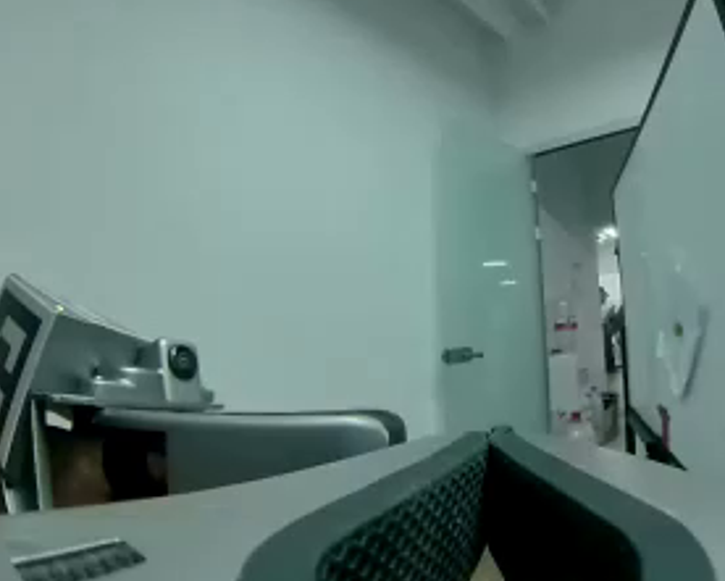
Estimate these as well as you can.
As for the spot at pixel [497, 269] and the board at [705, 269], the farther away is the spot at pixel [497, 269].
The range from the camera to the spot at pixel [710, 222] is forty-six centimetres.
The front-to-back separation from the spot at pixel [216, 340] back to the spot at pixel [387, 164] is forty-nine centimetres.
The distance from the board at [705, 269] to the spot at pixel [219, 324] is one hundred forty-nine centimetres.
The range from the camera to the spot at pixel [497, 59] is two hundred sixty-seven centimetres.
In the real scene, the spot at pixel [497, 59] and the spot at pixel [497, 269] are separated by one hundred seventy-seven centimetres, point to point.
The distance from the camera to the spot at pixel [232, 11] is one hundred fifty-four centimetres.
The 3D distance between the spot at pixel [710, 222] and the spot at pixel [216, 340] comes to one hundred fifty-two centimetres.
